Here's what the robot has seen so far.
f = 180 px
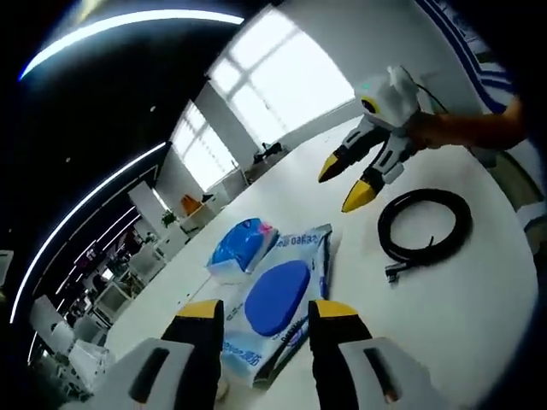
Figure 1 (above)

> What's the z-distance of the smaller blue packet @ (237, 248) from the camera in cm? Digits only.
32.1
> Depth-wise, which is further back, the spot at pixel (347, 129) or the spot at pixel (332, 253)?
spot at pixel (347, 129)
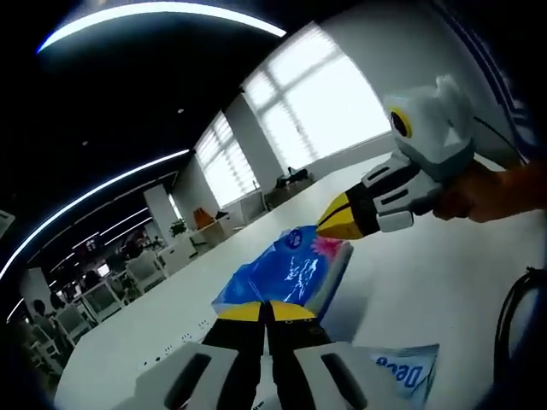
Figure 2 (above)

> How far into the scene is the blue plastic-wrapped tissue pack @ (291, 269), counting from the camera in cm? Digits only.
15.4
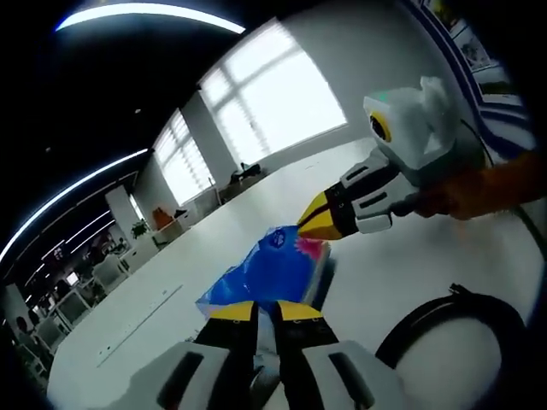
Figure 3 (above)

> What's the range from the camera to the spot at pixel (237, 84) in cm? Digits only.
210.9
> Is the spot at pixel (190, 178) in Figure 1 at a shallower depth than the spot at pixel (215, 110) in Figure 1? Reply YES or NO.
NO
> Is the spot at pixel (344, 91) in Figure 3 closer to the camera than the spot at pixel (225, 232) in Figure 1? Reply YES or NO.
NO
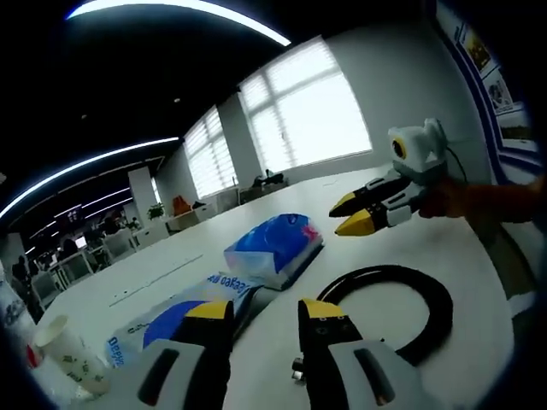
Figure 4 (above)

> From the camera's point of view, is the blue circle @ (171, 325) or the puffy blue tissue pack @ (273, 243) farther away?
puffy blue tissue pack
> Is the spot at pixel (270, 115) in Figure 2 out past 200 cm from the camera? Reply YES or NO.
YES
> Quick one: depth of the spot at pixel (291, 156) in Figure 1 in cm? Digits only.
140.4
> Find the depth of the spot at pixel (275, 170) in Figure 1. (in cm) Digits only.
125.6
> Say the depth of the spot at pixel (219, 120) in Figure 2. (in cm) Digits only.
331.9
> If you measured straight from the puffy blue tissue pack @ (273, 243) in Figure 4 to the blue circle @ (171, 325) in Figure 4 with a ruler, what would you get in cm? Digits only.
17.0
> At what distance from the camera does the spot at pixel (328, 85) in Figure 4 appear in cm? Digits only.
179.9
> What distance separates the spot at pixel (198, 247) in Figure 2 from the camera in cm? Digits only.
321.8
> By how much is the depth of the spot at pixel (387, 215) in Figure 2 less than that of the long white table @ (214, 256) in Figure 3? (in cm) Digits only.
27.9
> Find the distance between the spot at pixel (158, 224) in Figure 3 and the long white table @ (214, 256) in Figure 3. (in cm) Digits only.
330.8
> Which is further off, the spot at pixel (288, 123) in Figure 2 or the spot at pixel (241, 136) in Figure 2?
spot at pixel (241, 136) in Figure 2
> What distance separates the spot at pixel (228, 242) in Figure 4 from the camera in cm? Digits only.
50.8
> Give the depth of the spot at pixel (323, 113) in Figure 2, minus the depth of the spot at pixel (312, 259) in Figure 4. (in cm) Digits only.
172.1
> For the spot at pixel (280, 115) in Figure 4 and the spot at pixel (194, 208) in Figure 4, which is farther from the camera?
spot at pixel (194, 208) in Figure 4
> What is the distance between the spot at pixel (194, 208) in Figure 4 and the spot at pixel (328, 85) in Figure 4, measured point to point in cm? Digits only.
322.6
